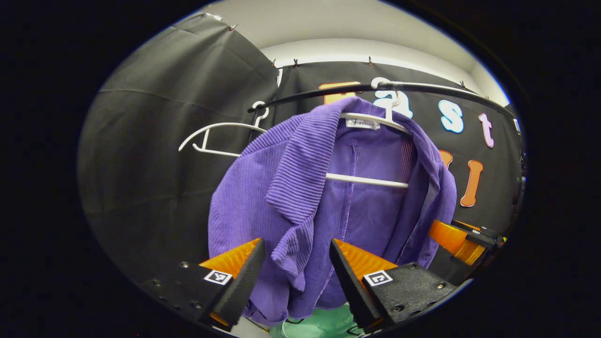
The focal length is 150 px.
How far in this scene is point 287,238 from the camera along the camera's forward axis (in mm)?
67

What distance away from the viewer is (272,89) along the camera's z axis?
1.471 ft

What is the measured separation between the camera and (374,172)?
10.3 centimetres

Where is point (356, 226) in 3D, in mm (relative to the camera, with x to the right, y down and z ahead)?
(46, 52, 109)

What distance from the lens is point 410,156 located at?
93 mm

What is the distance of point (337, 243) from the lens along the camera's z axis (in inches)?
4.00

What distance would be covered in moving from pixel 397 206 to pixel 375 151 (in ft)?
0.18

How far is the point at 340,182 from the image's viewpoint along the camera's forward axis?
0.11 m

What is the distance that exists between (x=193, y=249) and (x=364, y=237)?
32.6cm

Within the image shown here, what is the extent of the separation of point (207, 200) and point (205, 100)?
0.773ft

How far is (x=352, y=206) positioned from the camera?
107mm

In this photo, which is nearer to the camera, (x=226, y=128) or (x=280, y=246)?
(x=280, y=246)

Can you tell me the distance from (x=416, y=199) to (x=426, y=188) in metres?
0.01

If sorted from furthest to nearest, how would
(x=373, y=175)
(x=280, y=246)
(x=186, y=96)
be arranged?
(x=186, y=96) → (x=373, y=175) → (x=280, y=246)

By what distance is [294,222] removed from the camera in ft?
0.24

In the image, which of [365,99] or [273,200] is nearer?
[273,200]

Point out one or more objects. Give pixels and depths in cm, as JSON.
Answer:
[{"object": "purple jacket", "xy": [300, 188], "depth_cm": 7.5}, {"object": "black rail", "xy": [324, 92], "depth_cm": 13.3}]

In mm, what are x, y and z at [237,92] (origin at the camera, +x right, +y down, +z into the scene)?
(-157, -225, 307)
